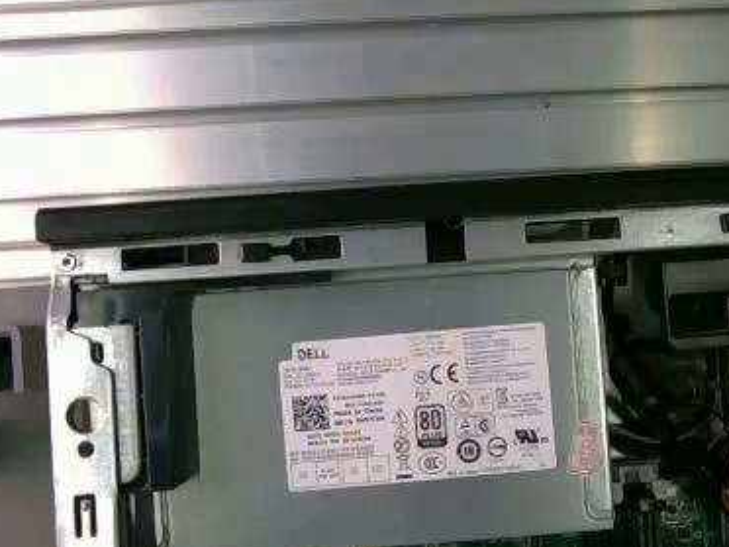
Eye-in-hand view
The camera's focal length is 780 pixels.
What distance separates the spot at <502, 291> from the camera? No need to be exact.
22 centimetres
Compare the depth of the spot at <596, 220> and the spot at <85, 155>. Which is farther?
the spot at <85, 155>
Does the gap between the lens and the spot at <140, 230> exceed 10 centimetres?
yes
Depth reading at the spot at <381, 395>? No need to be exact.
22 centimetres
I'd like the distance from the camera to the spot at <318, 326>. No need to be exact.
22 centimetres
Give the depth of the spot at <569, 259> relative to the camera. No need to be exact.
22 centimetres
